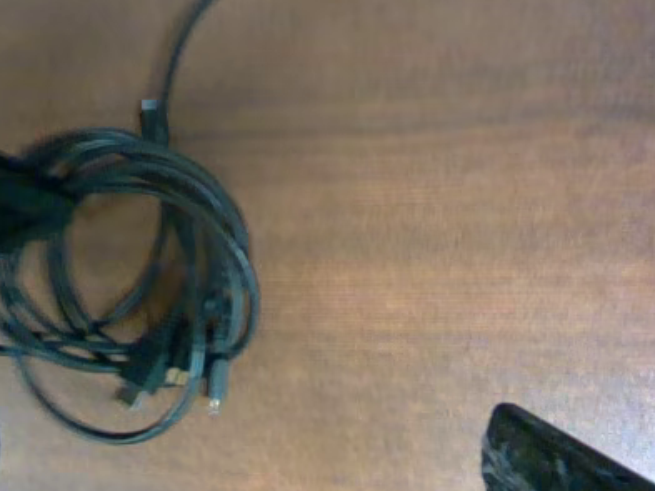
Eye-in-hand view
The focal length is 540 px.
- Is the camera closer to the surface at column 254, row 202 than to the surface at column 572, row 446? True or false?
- false
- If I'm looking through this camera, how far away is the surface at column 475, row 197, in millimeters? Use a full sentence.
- The z-distance from the camera to the surface at column 475, row 197 is 288mm.
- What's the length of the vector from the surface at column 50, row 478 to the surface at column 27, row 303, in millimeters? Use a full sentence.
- The straight-line distance between the surface at column 50, row 478 and the surface at column 27, row 303 is 100mm.
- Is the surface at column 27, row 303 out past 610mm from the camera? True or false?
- false
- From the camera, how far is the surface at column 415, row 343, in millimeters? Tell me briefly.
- The depth of the surface at column 415, row 343 is 278mm.
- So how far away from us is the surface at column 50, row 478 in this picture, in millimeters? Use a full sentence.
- The z-distance from the camera to the surface at column 50, row 478 is 285mm.
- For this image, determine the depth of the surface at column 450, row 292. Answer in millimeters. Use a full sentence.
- The surface at column 450, row 292 is at a depth of 281mm.
